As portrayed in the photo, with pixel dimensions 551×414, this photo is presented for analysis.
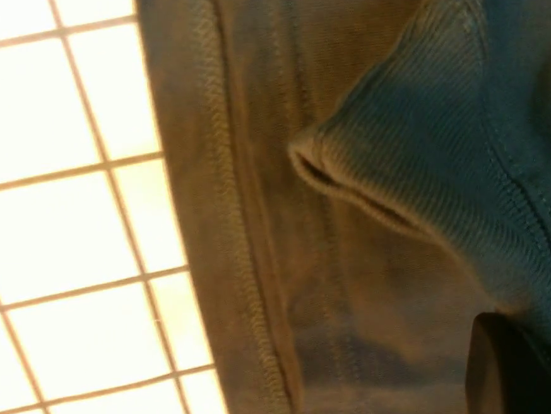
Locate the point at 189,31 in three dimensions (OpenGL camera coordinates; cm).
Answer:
(-2.4, 5.0, -16.4)

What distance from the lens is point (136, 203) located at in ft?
0.596

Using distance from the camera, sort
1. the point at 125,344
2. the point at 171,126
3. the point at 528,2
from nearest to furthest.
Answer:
the point at 528,2, the point at 171,126, the point at 125,344

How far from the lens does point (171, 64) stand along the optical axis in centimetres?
16.8

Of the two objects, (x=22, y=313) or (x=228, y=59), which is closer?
(x=228, y=59)

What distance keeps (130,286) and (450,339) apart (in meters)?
0.112

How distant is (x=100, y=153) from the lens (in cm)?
17.6

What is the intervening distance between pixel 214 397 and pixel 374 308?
69 mm

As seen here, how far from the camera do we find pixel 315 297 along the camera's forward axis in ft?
0.627

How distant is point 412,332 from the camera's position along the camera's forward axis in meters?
0.196

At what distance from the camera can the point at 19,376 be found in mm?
199

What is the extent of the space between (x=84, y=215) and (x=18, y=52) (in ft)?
0.165

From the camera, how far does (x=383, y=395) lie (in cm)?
20.7

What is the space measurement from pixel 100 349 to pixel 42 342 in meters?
0.018

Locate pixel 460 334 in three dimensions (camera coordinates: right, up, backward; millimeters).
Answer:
(65, -45, -198)

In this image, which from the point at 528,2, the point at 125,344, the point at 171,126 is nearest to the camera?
the point at 528,2

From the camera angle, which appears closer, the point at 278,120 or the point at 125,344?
the point at 278,120

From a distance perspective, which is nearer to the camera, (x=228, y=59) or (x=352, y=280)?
(x=228, y=59)

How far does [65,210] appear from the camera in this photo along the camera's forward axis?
0.592 feet

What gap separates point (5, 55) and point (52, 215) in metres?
0.048

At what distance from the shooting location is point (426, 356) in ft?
0.658

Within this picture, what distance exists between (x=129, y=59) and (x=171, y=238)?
0.057 metres

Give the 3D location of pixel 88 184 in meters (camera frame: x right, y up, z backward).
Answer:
(-0.057, 0.007, -0.178)
